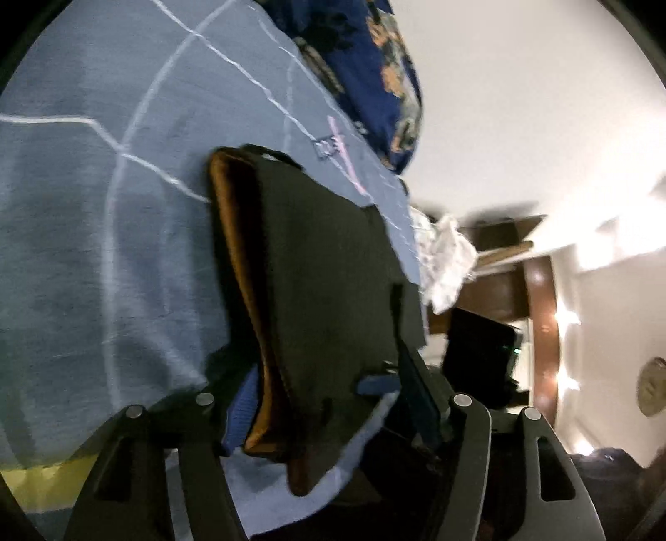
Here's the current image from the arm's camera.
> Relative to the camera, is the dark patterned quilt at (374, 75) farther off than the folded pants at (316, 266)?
yes
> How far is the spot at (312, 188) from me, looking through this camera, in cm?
That's 15.5 cm.
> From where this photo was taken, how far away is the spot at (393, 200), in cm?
Approximately 63.5 cm.
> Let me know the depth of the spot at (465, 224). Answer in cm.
Roughly 163.6 cm.
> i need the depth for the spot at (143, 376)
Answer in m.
About 0.071 m.
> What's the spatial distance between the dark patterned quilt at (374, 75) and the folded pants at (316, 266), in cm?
My estimate is 37.2 cm.
